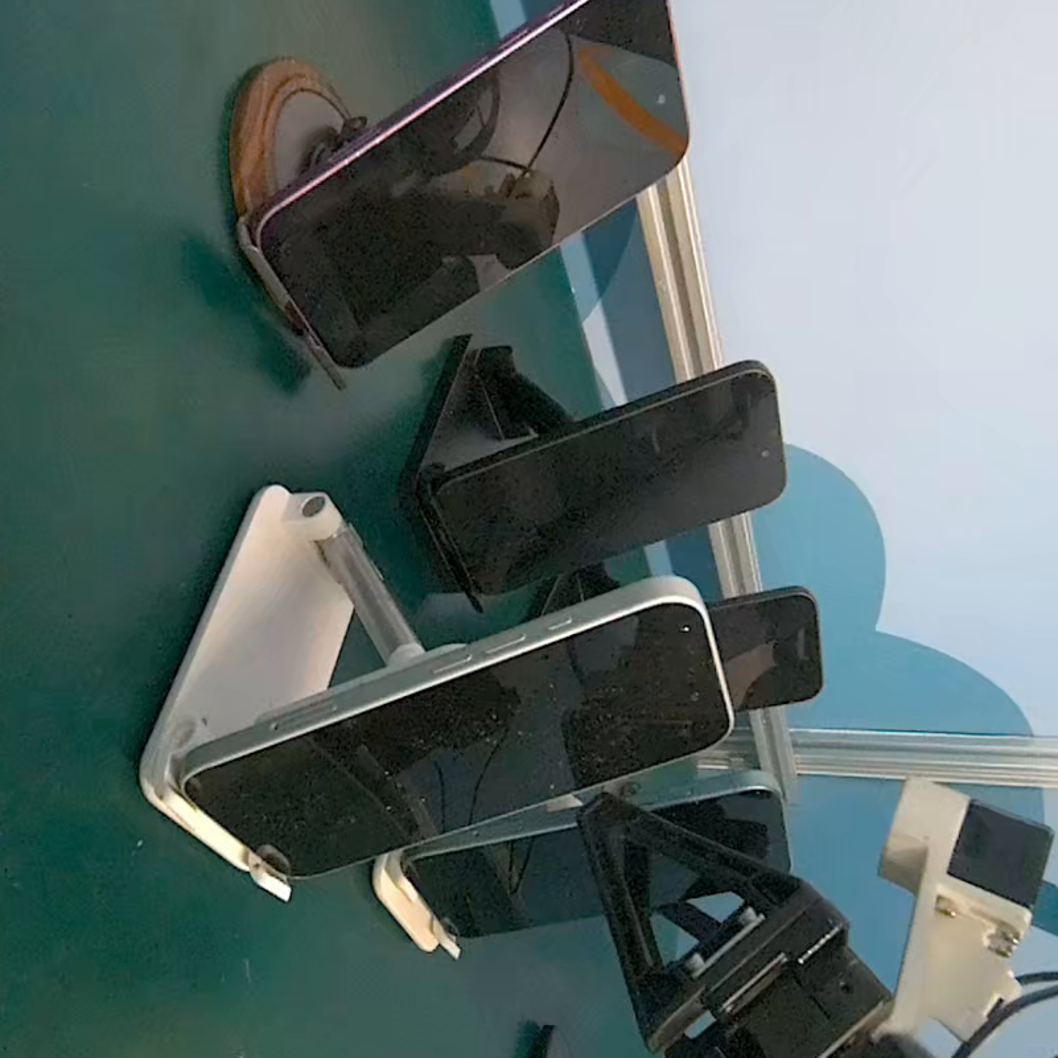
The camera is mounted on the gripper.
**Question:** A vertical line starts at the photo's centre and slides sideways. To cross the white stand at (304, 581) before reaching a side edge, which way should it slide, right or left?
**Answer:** Left

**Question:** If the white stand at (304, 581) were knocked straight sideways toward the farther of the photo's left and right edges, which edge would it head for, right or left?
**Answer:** Right

